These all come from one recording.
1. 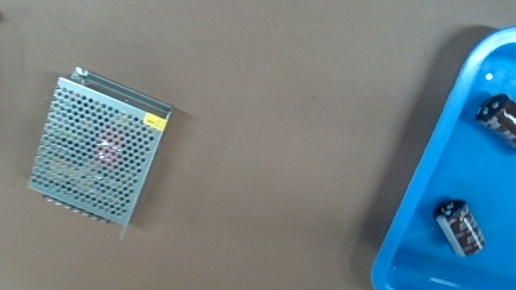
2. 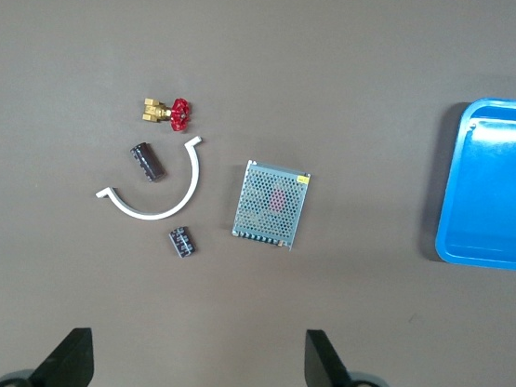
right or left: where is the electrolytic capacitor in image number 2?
left
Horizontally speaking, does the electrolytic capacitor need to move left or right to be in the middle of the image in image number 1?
left
